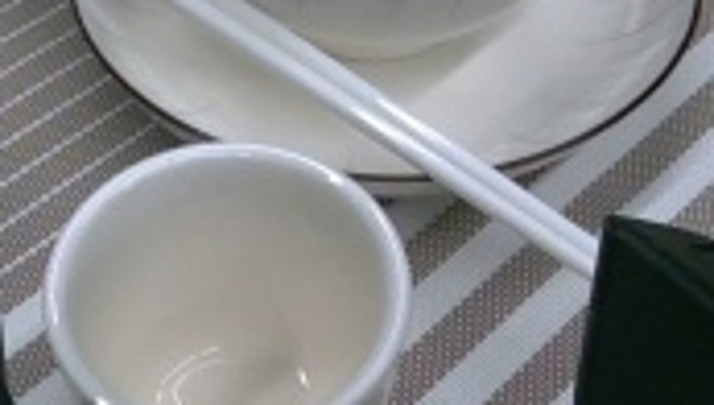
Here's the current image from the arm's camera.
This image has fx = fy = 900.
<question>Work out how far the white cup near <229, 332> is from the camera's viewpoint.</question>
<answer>21.8 centimetres.</answer>
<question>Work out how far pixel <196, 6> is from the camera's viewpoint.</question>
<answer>24.7 centimetres.</answer>
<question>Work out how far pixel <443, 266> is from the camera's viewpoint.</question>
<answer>24.4 centimetres.</answer>
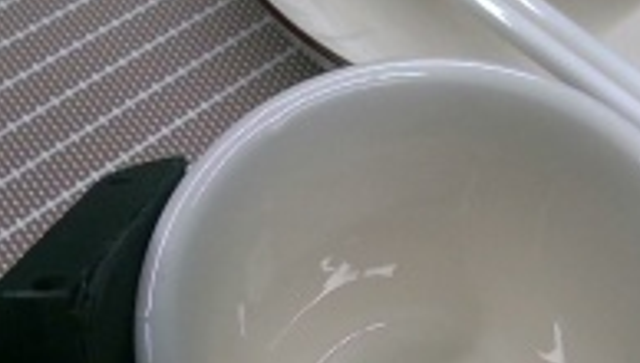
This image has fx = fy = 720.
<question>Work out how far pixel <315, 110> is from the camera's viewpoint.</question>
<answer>9.5 centimetres.</answer>
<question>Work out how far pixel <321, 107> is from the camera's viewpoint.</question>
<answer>9.5 centimetres.</answer>
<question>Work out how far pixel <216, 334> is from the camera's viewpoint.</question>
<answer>9.3 centimetres.</answer>
